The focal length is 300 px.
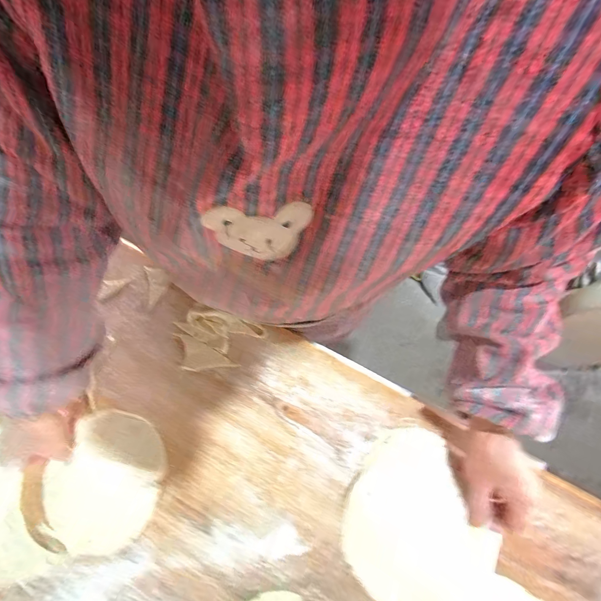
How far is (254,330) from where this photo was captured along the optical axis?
1.420 ft

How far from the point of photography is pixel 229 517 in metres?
0.36

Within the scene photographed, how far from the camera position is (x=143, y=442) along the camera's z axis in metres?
0.38

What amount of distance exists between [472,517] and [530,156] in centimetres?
38.2

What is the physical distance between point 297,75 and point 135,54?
0.313 ft

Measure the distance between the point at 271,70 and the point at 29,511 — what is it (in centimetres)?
52.9

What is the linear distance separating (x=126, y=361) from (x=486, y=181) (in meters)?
0.46

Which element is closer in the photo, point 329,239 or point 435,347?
point 329,239

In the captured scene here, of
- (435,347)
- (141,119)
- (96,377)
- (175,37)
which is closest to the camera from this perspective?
(175,37)

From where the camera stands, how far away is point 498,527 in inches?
13.32

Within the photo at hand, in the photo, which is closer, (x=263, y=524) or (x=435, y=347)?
(x=263, y=524)

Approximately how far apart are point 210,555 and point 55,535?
0.627 ft

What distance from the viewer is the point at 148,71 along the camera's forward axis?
158 mm

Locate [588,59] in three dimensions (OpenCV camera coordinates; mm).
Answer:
(122, -102, 141)

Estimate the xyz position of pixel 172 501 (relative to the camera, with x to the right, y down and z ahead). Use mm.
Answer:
(-162, 254, 362)

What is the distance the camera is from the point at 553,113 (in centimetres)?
15.1

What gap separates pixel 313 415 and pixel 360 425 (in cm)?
6.3

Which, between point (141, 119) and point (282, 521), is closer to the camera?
point (141, 119)

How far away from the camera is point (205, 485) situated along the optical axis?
371 mm

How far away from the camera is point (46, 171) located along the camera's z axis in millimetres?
217

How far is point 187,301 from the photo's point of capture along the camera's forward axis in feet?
1.49

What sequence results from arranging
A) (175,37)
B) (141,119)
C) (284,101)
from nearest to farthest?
1. (284,101)
2. (175,37)
3. (141,119)

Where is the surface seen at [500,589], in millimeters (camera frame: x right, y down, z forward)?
(224, 326, 338)
